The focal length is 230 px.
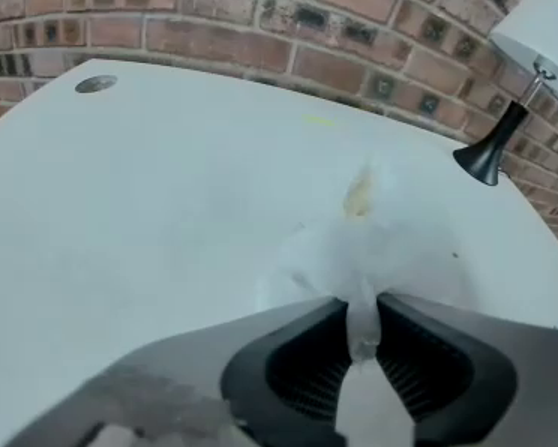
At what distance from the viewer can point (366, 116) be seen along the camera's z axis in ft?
1.037

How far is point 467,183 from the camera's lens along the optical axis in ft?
0.801

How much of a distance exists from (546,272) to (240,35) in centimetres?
53.2

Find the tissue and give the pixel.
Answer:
(347, 249)

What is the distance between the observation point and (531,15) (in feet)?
0.263

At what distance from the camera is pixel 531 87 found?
0.495ft

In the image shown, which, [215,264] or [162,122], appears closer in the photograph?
[215,264]

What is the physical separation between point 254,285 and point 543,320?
266 mm

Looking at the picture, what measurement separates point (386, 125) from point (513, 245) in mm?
258

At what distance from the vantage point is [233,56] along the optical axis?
11.81 inches

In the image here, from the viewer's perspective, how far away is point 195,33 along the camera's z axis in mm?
277

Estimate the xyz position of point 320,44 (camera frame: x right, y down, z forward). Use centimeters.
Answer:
(4.4, -26.1, 26.8)

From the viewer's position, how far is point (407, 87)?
292 millimetres

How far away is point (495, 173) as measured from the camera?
250 millimetres

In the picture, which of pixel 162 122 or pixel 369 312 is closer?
pixel 369 312

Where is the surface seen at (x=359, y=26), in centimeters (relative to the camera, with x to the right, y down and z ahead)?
(9.5, -28.1, 23.5)

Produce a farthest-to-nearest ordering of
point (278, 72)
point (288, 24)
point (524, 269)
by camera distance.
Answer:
point (278, 72), point (288, 24), point (524, 269)
